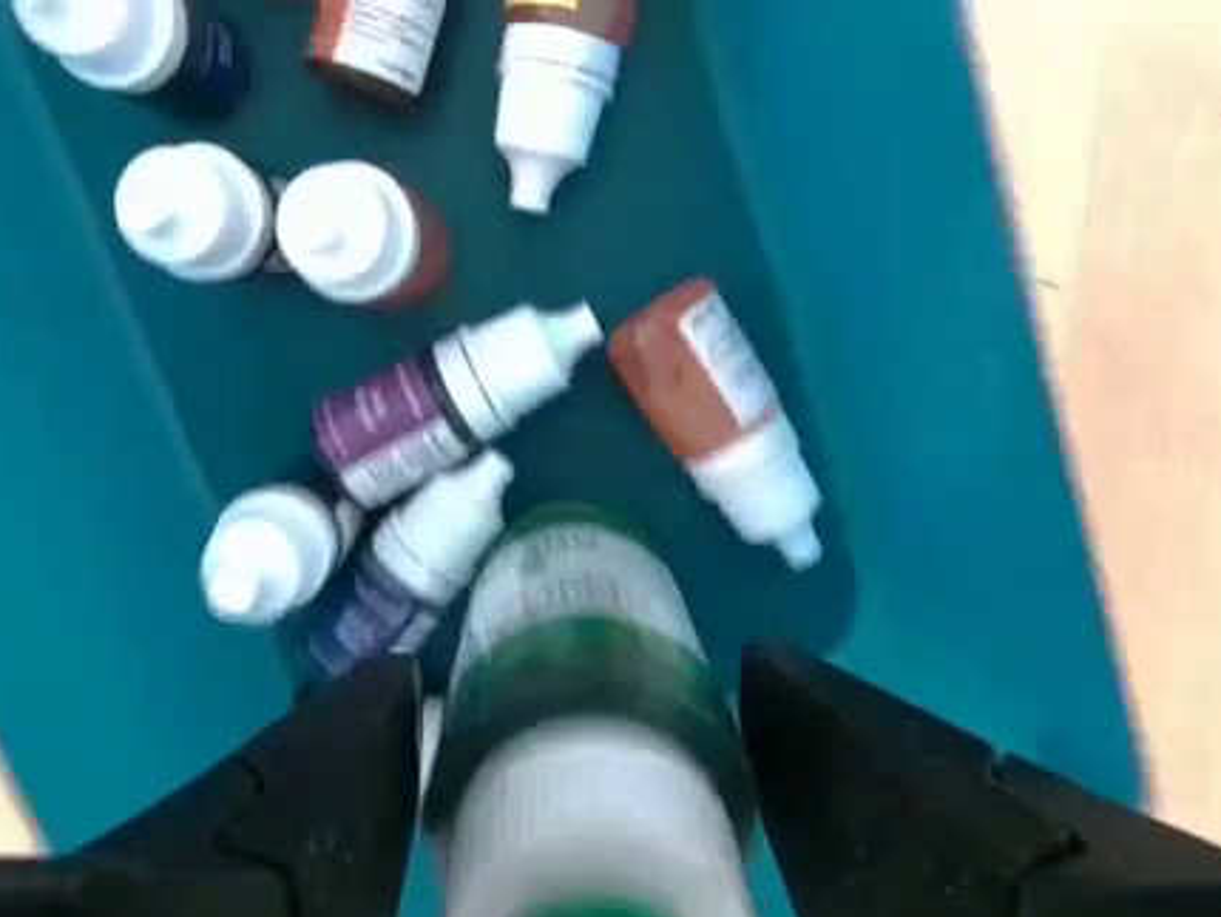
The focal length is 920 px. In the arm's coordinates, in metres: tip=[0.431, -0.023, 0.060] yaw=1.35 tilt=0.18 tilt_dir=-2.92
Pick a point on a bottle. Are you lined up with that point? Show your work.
Bottle: pixel (682, 356)
Where the gripper would land: (582, 671)
Offset right in the image ≈ 0.015 m
Offset up in the image ≈ 0.036 m
Image right, in the arm's axes = (cos(yaw), sin(yaw)) = (cos(1.35), sin(1.35)) = (0.219, 0.976)
Image up, in the arm's axes = (-sin(yaw), cos(yaw)) = (-0.976, 0.219)
Move = offset right × image right + offset up × image up = 0.015 × (0.219, 0.976) + 0.036 × (-0.976, 0.219) = (-0.032, 0.023) m
Goal = tip + move = (0.431, -0.023) + (-0.032, 0.023) = (0.399, 0.000) m
Length of the move = √((-0.032)² + 0.023²) = 0.039 m
Lined up (within 0.02 m)? 0.039 ≥ 0.02, so no
